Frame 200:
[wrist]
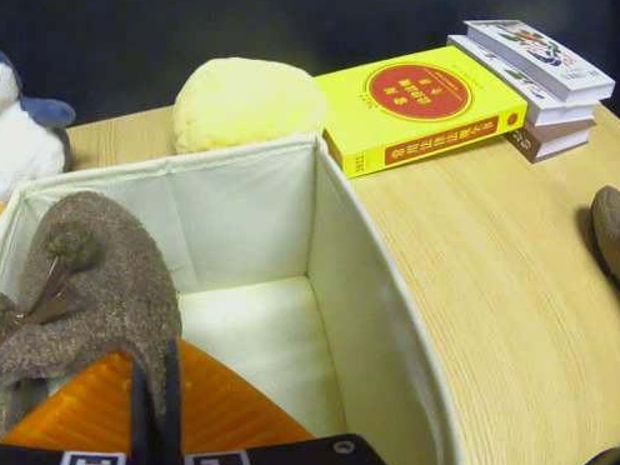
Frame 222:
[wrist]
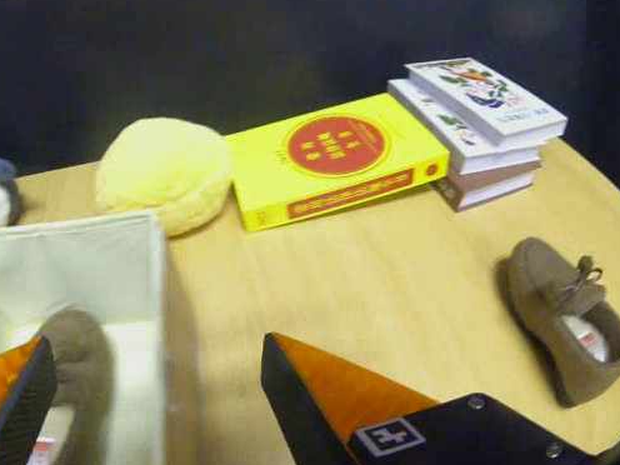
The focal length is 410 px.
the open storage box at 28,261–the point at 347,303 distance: 306mm
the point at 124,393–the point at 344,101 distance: 660mm
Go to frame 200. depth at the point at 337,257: 258mm
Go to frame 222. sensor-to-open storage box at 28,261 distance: 278mm
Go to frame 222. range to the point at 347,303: 419mm
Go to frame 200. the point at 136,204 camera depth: 244mm
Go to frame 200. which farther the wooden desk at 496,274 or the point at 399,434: The wooden desk at 496,274
